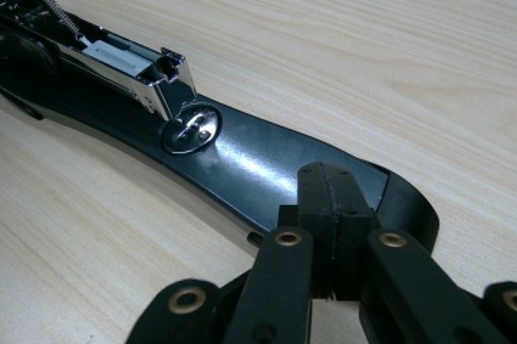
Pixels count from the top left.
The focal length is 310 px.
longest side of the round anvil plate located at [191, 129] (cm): 2.6
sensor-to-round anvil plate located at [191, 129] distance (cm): 13.1
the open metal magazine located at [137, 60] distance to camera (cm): 12.0
